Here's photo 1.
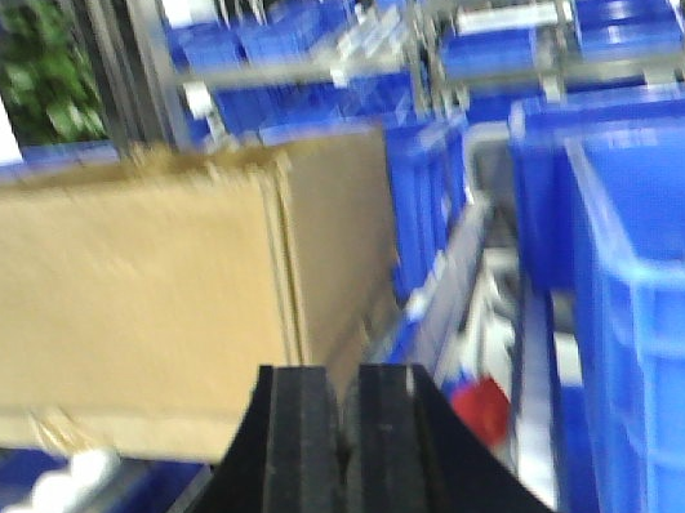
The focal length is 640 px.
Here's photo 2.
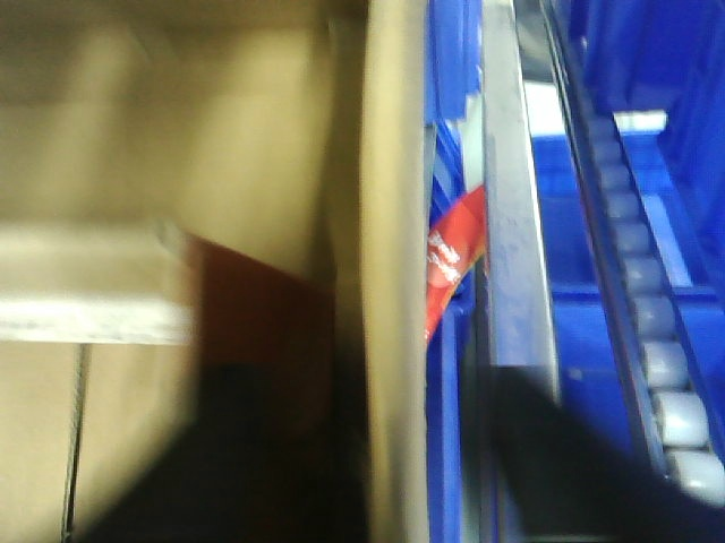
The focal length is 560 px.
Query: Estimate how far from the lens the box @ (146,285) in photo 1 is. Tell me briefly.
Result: Maybe 41.7 cm.
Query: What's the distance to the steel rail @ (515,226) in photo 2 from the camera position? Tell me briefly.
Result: It's roughly 37.9 cm from the lens.
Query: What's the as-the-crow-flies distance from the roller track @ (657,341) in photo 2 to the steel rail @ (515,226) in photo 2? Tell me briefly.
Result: Close to 11.5 cm.
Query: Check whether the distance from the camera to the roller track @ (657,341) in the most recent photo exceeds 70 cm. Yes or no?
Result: no
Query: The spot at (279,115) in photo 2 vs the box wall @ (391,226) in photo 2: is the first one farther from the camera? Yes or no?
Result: yes
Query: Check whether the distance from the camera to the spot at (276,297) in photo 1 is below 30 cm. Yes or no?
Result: no
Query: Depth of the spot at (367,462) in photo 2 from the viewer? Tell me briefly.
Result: Maybe 14.7 cm.
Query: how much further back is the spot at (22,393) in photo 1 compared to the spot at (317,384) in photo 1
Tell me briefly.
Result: Estimated 36.6 cm.
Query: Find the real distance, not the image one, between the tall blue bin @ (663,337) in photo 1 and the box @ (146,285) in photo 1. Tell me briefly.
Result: About 30.3 cm apart.
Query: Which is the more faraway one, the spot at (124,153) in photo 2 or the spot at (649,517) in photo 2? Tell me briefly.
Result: The spot at (124,153) in photo 2 is more distant.
